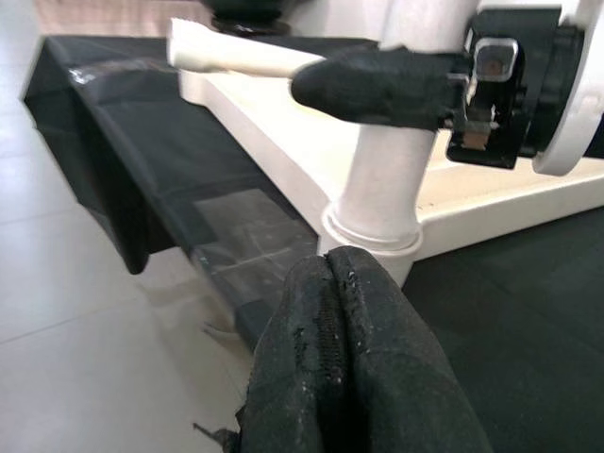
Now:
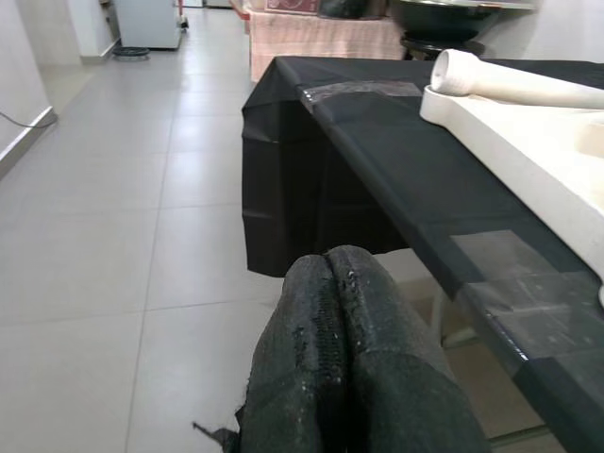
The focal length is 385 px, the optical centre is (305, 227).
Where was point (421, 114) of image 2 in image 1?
[180, 93]
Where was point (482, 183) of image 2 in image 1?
[225, 156]
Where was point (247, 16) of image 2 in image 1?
out of view
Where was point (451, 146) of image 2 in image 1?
[205, 123]
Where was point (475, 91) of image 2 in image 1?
[224, 66]
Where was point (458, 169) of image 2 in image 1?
[203, 145]
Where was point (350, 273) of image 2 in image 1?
on the gripper
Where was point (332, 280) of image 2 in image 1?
on the gripper
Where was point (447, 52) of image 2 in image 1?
[192, 27]
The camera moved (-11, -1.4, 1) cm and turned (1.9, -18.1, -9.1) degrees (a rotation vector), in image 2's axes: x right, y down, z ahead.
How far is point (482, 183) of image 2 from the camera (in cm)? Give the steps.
Match in image 1: (225, 156)
Lens distortion: small
Without the rotation = (225, 156) rotated by (-1.9, 18.1, 9.1) degrees = (359, 168)
Shift in x = 359 - 482 = -123 px
Pixels from centre = 359 - 305 = 54 px
Depth = (focal length * move right - pixels from centre * move ahead) / shift = (385 * (-11) - 54 * 1) / (-123) = (-4235 - 54) / (-123) = -4289 / (-123) = 34.9 cm
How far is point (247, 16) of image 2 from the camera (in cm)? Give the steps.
Match in image 1: out of view, so can't triangulate
Estimated depth ~ 123.8 cm
